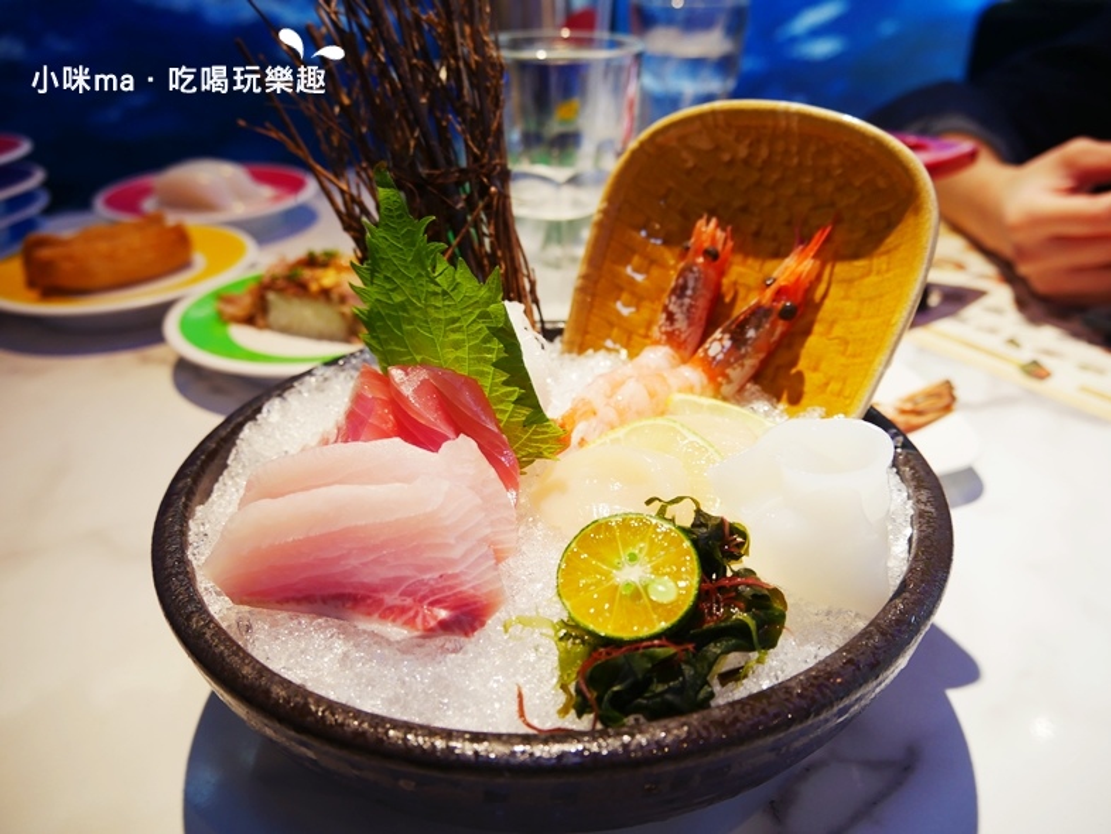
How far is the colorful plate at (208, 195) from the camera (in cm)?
63.7
